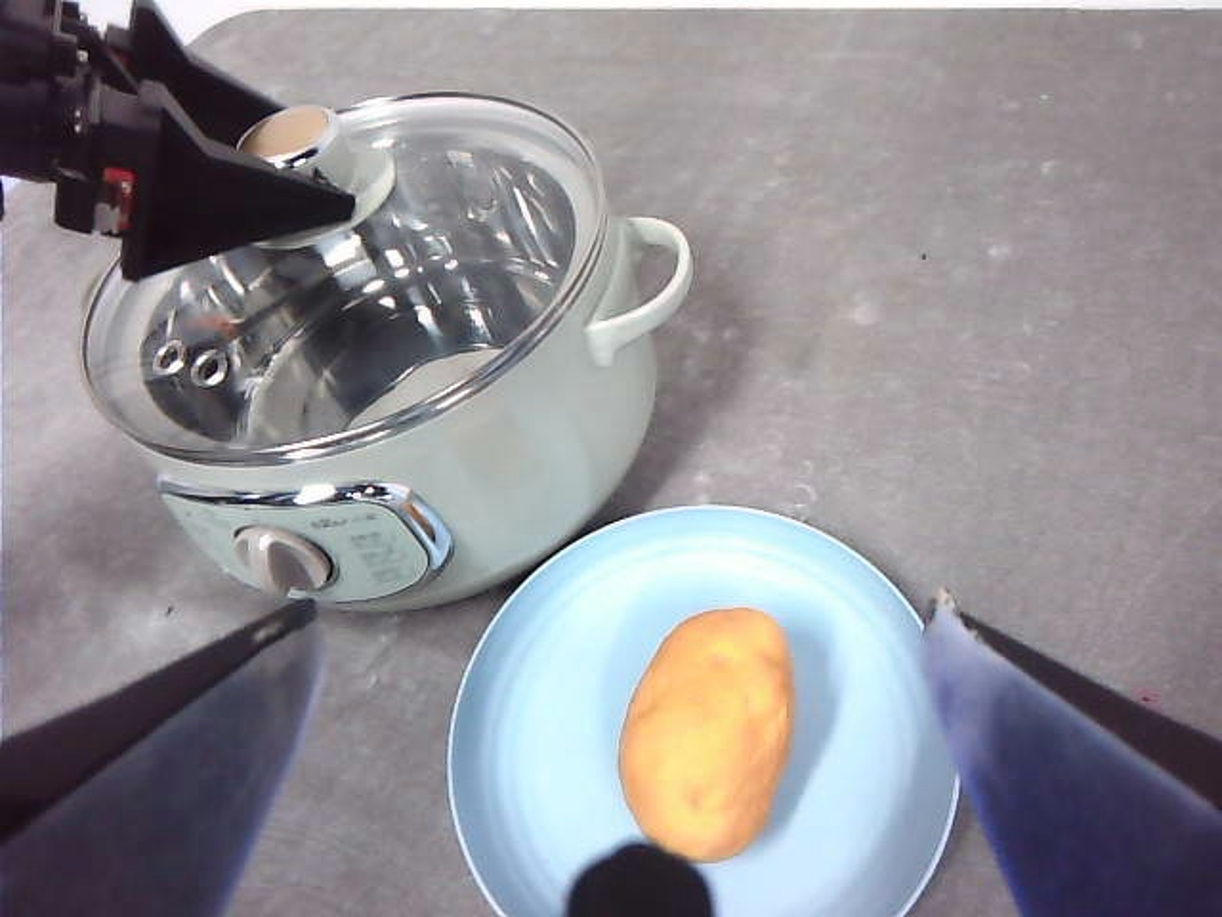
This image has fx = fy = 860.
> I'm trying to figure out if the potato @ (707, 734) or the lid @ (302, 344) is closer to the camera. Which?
potato
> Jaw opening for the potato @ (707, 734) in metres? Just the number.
0.060
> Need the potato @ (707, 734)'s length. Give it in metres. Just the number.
0.091
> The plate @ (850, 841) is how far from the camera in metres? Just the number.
0.326
